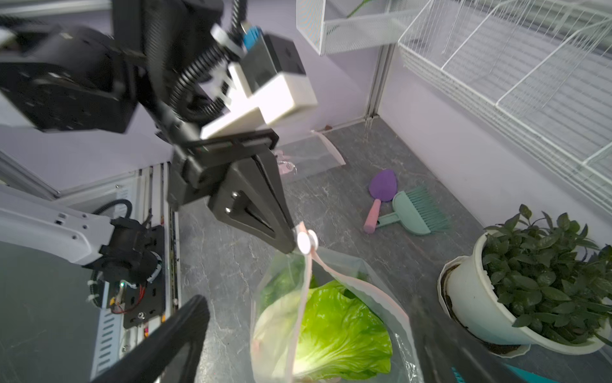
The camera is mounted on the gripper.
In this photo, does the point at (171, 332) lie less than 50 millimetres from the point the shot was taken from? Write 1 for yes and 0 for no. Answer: 0
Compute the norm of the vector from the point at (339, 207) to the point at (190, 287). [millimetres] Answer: 382 millimetres.
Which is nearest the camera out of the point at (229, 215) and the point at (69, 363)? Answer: The point at (229, 215).
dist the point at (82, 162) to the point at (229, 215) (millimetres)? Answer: 670 millimetres.
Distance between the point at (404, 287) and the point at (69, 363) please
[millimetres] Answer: 639 millimetres.
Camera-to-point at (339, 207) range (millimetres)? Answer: 570 millimetres.
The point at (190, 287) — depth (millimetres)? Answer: 463 millimetres.
